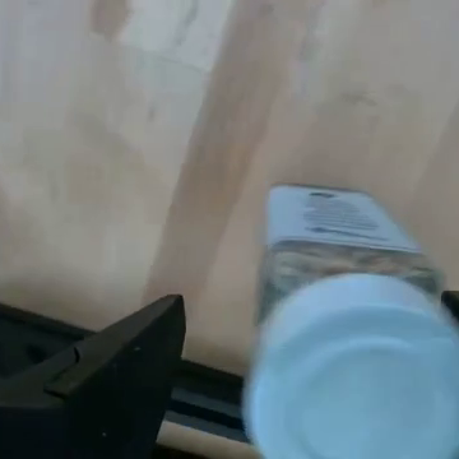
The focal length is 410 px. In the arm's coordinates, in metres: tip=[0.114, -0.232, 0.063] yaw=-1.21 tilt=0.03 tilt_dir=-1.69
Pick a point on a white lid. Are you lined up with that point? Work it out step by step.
White lid: pixel (362, 357)
Spot straight below the gripper: (309, 305)
Error right in the image ≈ 0.004 m
Error up in the image ≈ 0.014 m (as if seen from straight overhead; perspective puts the point's pixel below the landing spot)
Image right, in the arm's axes = (cos(yaw), sin(yaw)) = (cos(-1.21), sin(-1.21)) = (0.353, -0.936)
Image up, in the arm's axes = (-sin(yaw), cos(yaw)) = (0.936, 0.353)
Move = error right * image right + error up * image up = 0.004 * (0.353, -0.936) + 0.014 * (0.936, 0.353) = (0.015, 0.001) m
Goal = tip + move = (0.114, -0.232) + (0.015, 0.001) = (0.129, -0.231) m
Length of the move = sqrt(0.015^2 + 0.001^2) = 0.015 m
Lined up (within 0.02 m)? 0.015 < 0.02, so yes
